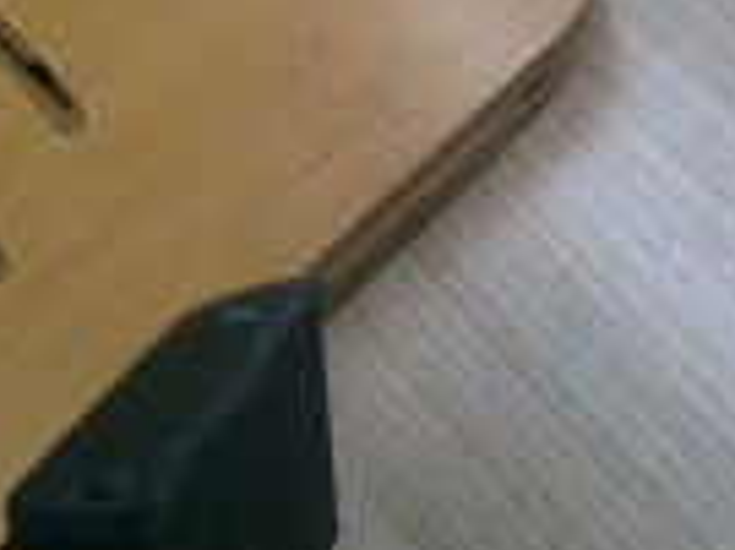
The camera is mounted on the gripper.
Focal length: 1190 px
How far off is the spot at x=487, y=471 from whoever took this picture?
approx. 115 mm
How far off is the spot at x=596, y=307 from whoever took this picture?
approx. 117 mm
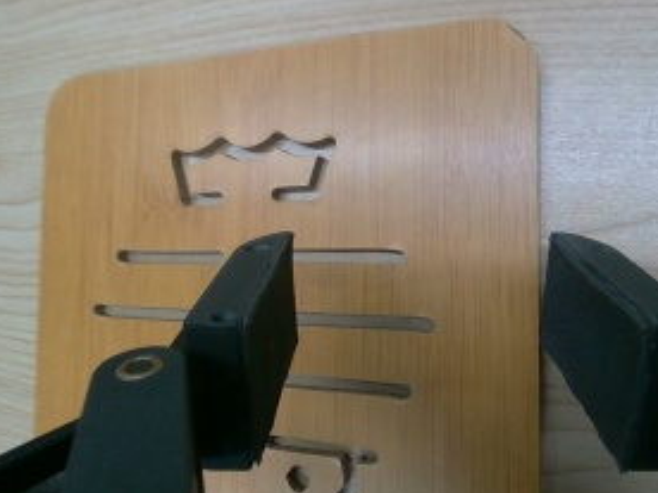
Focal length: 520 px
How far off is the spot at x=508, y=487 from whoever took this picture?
approx. 107 mm
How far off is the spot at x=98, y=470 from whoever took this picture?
approx. 54 mm
